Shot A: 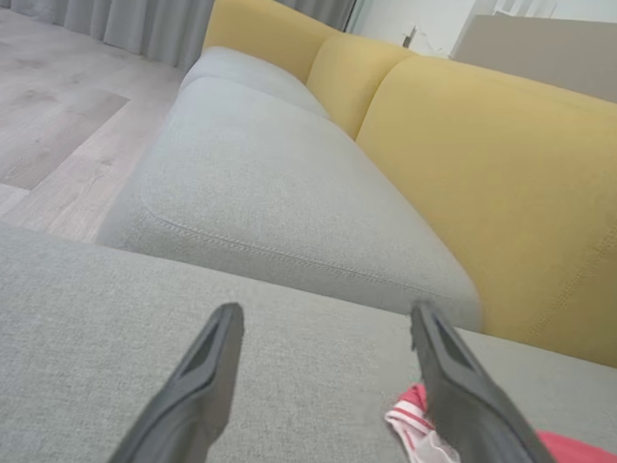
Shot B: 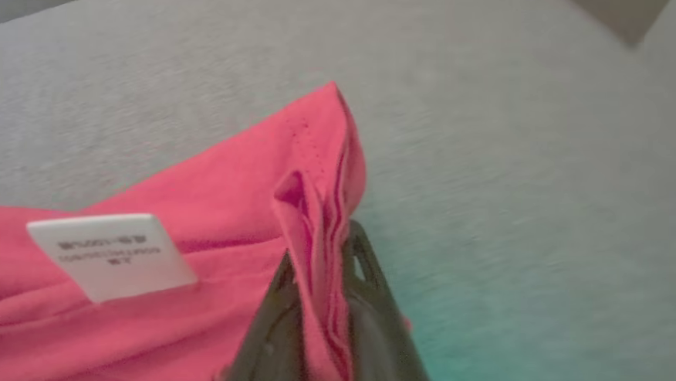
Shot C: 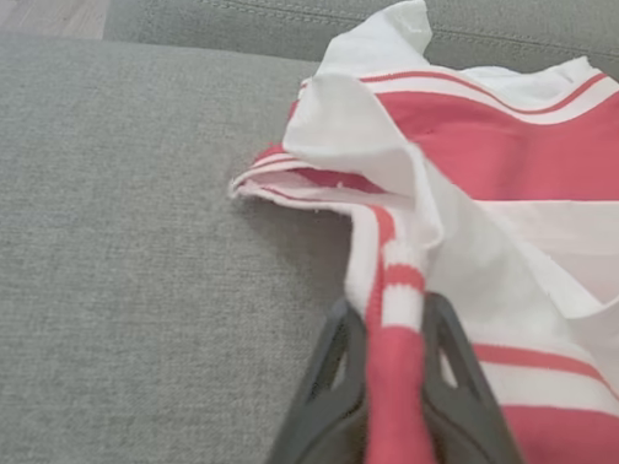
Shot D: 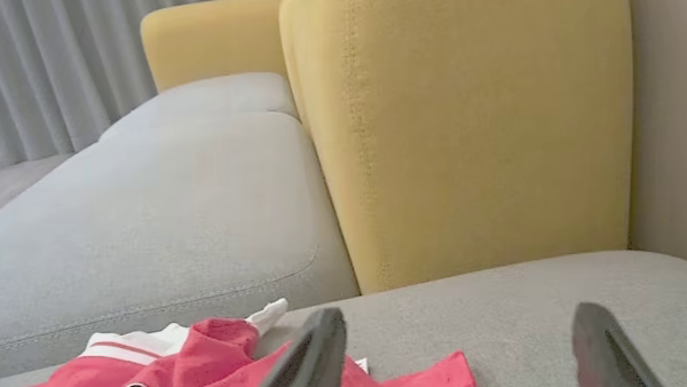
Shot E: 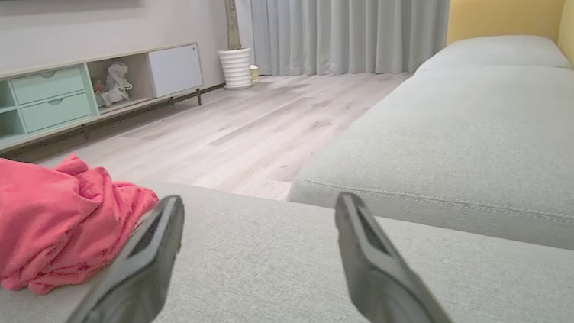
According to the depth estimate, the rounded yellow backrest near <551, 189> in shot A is 0.66m from the camera.
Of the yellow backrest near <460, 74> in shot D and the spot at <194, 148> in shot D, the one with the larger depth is the spot at <194, 148> in shot D.
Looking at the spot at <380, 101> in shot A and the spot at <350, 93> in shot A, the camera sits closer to the spot at <380, 101> in shot A.
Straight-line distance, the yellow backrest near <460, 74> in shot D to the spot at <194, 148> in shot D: 0.78m.
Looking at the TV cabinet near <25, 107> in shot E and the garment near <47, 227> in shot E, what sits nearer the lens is the garment.
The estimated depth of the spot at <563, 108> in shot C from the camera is 0.27m.
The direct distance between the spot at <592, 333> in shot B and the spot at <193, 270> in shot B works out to 0.14m.
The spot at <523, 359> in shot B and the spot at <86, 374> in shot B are 0.14m apart.
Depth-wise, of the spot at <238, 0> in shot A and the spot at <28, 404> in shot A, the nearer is the spot at <28, 404> in shot A.
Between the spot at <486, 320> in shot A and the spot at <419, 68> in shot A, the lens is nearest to the spot at <486, 320> in shot A.
